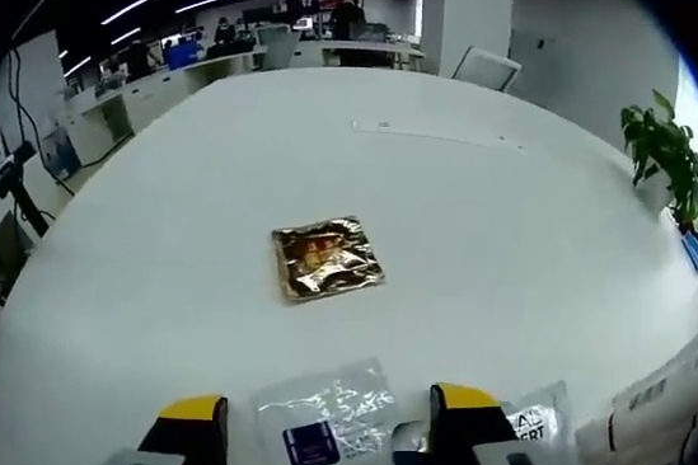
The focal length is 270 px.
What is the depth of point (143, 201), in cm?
24.2
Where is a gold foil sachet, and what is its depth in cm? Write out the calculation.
Position in the image: (327, 258)
Edges: (279, 267), (372, 249)
Apparent span = sqrt((372 - 279)^2 + (267 - 249)^2) = 95 px
Physical span ≈ 6.2 cm
Distance from the camera = focal length * physical span / apparent span = 270 * 6.2 / 95 = 17.6 cm
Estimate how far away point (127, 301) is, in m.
0.160
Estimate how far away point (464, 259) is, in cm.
17.0
